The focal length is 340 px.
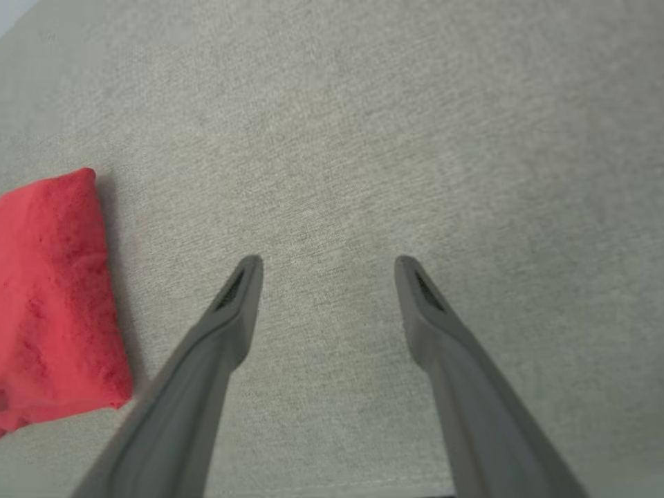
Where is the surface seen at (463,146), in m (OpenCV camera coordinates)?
(0.056, -0.044, 0.145)

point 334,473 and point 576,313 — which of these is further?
point 334,473

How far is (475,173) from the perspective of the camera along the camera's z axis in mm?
143

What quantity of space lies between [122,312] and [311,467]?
143 millimetres

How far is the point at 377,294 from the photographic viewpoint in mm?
154

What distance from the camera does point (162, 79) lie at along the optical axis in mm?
210

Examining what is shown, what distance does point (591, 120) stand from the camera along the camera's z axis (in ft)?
0.429

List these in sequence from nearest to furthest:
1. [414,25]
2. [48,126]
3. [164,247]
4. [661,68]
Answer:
1. [661,68]
2. [414,25]
3. [164,247]
4. [48,126]

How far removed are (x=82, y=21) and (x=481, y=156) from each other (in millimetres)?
337

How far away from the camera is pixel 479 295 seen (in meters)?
0.141

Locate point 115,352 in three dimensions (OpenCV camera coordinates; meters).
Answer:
(-0.123, 0.059, 0.189)

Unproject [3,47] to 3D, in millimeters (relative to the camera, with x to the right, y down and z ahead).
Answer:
(-359, -221, 341)

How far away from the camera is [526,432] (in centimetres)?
6.1

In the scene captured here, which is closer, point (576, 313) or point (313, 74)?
point (576, 313)

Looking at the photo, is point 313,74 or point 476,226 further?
point 313,74

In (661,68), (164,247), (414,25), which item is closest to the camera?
(661,68)

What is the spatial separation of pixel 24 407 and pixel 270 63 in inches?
10.07

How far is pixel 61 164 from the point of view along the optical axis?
9.37 inches

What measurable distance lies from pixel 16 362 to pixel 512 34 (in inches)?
11.72

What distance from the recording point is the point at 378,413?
15.5cm

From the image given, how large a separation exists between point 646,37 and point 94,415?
34.8 centimetres

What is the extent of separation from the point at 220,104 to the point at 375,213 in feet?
0.364

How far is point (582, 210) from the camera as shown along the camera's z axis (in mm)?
130
